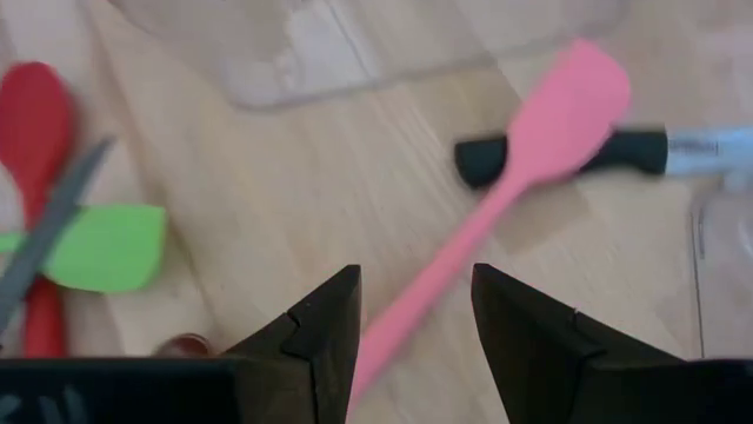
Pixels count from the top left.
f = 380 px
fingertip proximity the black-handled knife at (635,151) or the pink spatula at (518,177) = The pink spatula
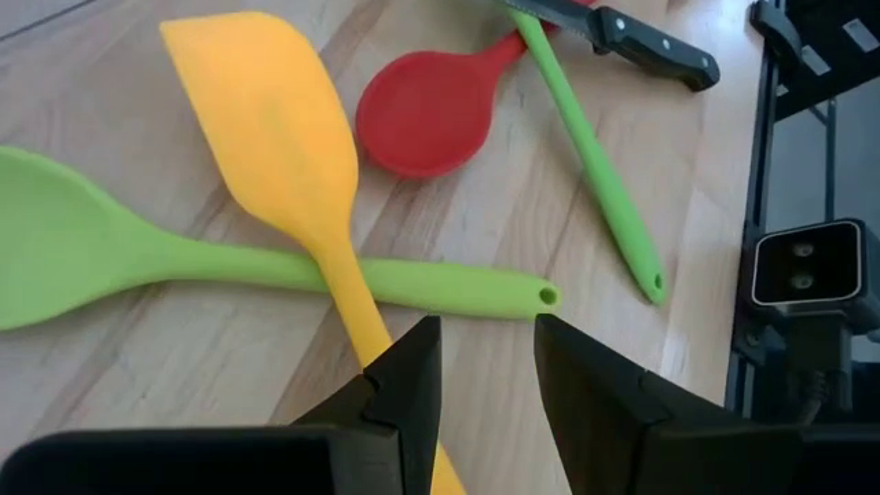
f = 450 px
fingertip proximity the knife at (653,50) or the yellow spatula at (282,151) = The yellow spatula
